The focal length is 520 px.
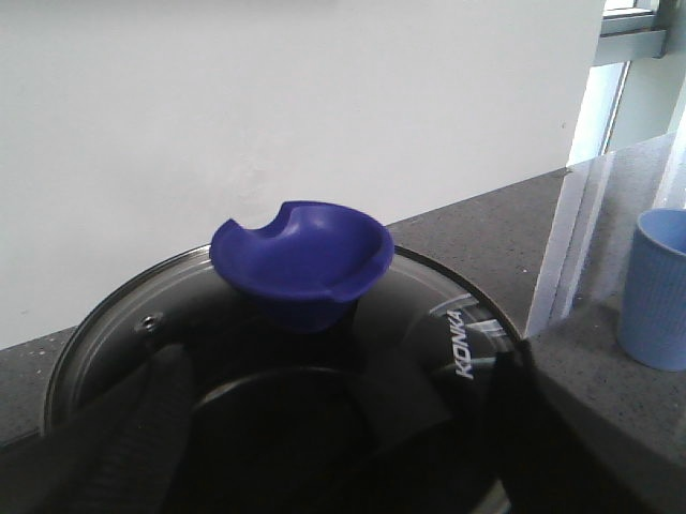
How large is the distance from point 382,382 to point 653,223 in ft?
1.10

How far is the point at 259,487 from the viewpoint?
0.15m

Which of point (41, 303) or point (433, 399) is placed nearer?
point (433, 399)

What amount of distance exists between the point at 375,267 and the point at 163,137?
0.946ft

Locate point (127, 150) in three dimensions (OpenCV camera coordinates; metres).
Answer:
(-0.161, -0.061, 0.391)

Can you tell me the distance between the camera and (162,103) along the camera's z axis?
393 mm

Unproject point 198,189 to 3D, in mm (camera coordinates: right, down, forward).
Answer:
(-120, -37, 437)

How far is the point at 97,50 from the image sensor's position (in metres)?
0.36

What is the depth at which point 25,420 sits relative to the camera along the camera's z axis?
34.7 cm

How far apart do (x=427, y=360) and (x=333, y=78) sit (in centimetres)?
33.6

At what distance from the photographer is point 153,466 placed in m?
0.08

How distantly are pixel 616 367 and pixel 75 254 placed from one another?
414 mm

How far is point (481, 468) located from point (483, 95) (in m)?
0.50

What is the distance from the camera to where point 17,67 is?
0.33 meters

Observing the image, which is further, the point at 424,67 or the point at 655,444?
the point at 424,67

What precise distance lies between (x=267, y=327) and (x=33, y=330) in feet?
0.96

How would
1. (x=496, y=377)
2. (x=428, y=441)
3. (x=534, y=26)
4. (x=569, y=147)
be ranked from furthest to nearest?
(x=569, y=147), (x=534, y=26), (x=428, y=441), (x=496, y=377)

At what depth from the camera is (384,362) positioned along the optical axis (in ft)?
0.63

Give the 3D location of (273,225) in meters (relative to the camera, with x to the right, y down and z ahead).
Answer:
(-0.026, -0.003, 0.198)

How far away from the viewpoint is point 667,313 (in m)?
0.38

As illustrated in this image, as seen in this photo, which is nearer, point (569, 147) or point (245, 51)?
point (245, 51)

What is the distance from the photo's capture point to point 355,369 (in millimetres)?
189

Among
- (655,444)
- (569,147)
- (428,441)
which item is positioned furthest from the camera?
(569,147)
